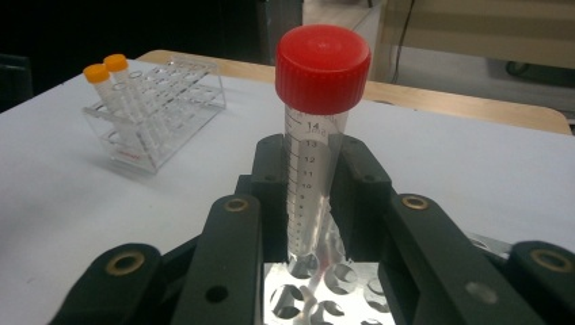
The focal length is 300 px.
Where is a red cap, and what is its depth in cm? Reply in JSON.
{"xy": [322, 53], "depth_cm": 6.0}
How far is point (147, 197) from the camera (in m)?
0.323
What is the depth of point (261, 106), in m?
0.449
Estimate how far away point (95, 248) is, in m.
0.277
